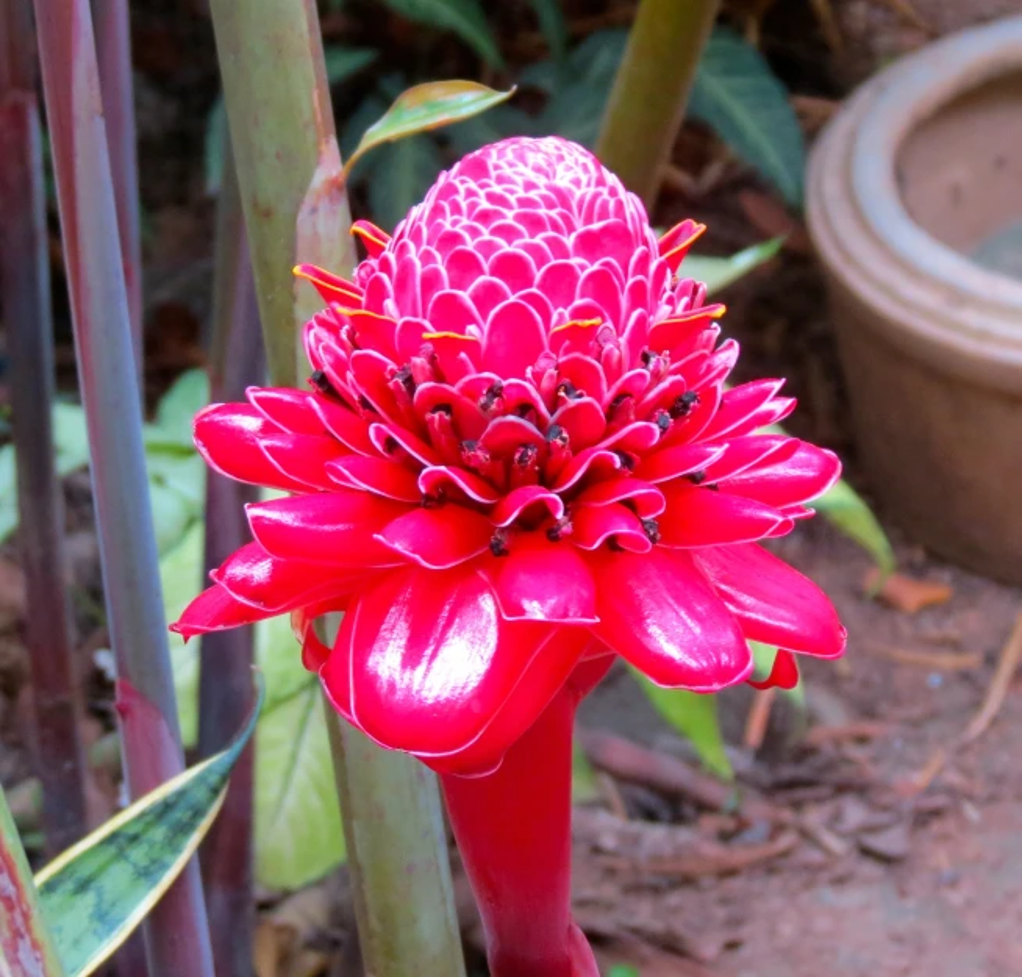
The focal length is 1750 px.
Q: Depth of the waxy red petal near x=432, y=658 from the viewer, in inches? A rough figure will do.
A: 14in or so.
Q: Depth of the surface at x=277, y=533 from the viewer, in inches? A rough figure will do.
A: 14in or so.
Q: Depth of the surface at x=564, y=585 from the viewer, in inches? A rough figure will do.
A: 14in or so.
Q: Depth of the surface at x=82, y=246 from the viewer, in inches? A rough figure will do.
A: 17in or so.
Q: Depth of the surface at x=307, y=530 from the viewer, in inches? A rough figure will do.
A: 14in or so.
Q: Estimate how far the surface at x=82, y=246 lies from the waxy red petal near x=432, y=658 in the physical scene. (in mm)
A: It's about 146mm.
